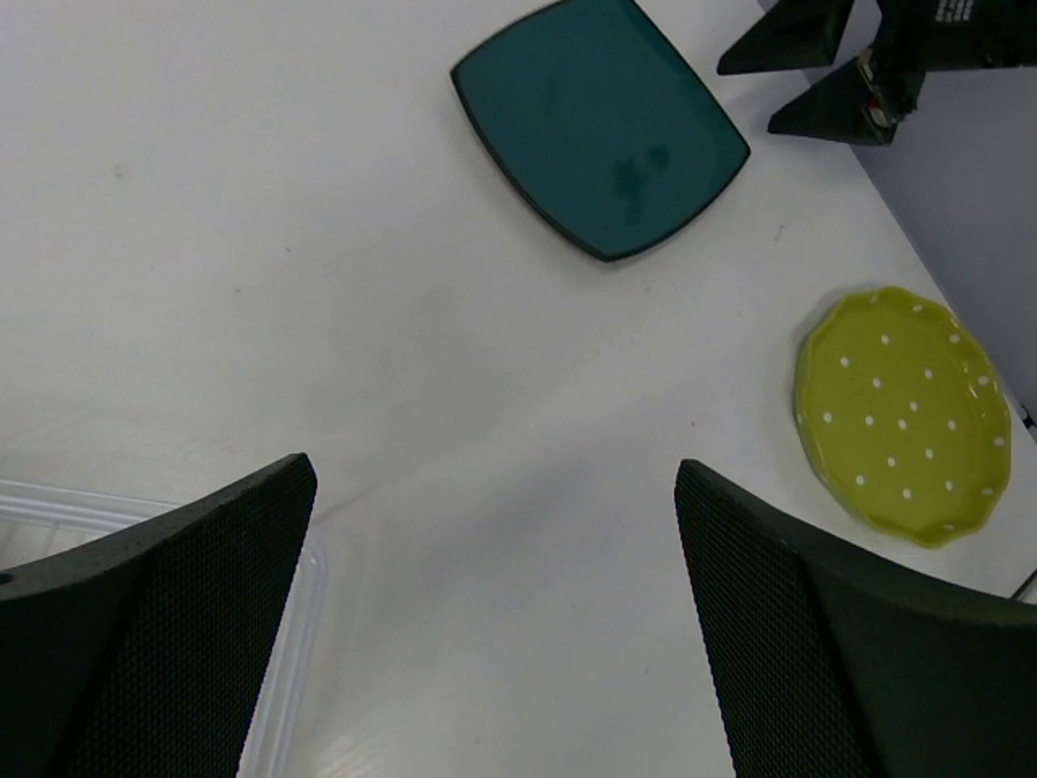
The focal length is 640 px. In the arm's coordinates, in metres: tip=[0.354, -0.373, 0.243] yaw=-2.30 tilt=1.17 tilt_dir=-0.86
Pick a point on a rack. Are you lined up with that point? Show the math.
Rack: pixel (300, 649)
Spot straight below the gripper: (390, 526)
Offset right in the image ≈ -0.043 m
Offset up in the image ≈ -0.066 m
Image right, in the arm's axes = (cos(yaw), sin(yaw)) = (cos(-2.30), sin(-2.30)) = (-0.666, -0.746)
Image up, in the arm's axes = (-sin(yaw), cos(yaw)) = (0.746, -0.666)
Move = offset right · image right + offset up · image up = -0.043 · (-0.666, -0.746) + (-0.066) · (0.746, -0.666) = (-0.021, 0.076) m
Goal = tip + move = (0.354, -0.373) + (-0.021, 0.076) = (0.333, -0.297) m
Distance to move = √((-0.021)² + 0.076²) = 0.079 m
Lined up (within 0.02 m)? 0.079 ≥ 0.02, so no
